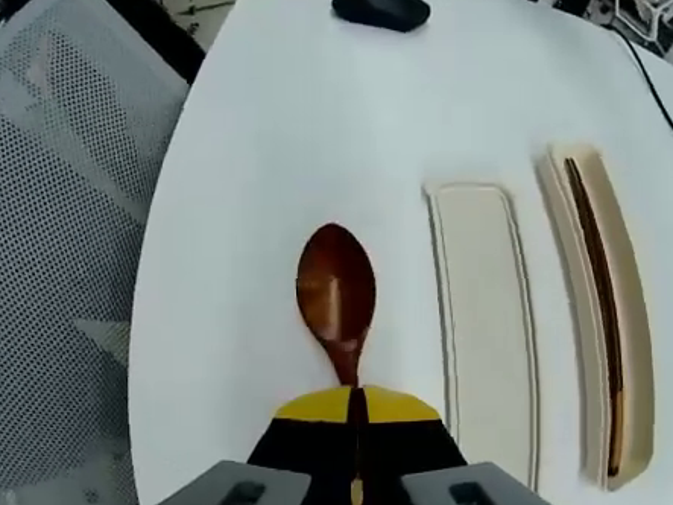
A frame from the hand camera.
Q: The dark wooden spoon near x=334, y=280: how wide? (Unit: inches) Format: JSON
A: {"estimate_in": 1.5}
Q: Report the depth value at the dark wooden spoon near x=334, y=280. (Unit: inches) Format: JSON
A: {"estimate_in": 6.3}
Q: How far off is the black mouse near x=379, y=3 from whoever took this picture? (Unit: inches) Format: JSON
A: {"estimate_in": 9.7}
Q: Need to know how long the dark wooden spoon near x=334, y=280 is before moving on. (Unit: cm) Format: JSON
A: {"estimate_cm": 7.6}
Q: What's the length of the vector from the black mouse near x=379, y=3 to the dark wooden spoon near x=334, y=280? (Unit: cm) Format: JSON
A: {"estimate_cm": 26.7}
